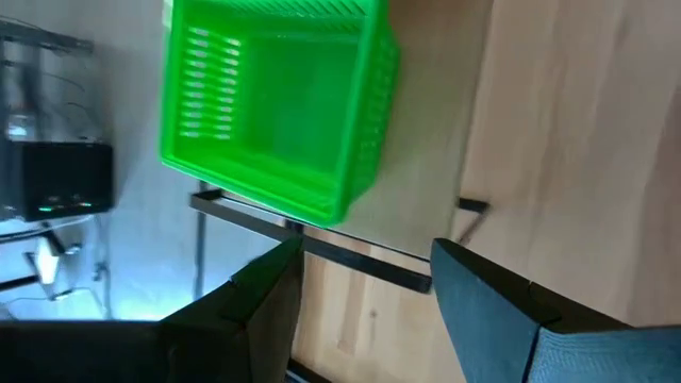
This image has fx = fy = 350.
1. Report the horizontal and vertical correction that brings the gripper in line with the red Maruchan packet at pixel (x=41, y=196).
Not in view.
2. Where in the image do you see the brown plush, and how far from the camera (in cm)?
Not in this picture.
